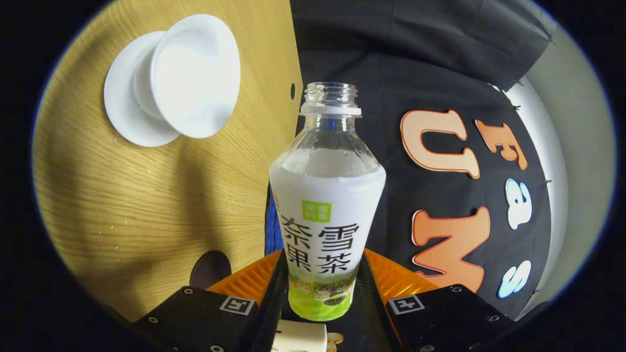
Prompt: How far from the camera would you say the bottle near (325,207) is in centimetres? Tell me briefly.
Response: It's 7.3 centimeters away.

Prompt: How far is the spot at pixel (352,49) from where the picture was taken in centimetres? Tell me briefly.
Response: The depth is 60.1 centimeters.

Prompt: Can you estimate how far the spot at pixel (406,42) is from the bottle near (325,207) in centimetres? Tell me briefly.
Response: ~80.8 centimeters

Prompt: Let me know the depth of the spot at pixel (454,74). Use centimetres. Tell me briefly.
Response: Approximately 54.7 centimeters.

